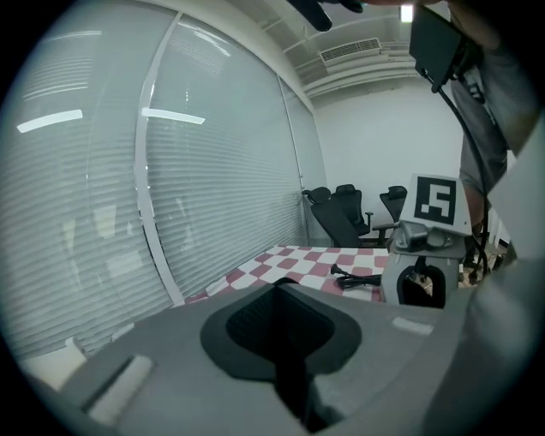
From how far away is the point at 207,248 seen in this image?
454mm

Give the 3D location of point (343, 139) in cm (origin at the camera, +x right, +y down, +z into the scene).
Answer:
(112.8, -127.1, 172.5)

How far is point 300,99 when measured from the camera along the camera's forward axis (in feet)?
4.561

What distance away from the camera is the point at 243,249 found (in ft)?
1.949

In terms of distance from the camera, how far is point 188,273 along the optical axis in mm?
383

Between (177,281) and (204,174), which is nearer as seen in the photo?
(177,281)

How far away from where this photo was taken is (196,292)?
392 mm

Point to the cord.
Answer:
(356, 279)

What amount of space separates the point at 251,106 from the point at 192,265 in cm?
91.7

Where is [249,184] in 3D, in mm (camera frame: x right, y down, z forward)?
(-116, -172, 644)

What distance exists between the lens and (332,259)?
465mm

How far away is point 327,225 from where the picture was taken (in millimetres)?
892

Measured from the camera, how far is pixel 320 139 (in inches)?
73.90

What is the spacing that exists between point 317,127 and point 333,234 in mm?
1990

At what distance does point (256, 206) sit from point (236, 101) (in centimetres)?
61.0

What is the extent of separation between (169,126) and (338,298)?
24.02 inches

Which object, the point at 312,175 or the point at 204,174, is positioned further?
the point at 312,175

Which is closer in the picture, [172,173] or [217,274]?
[172,173]
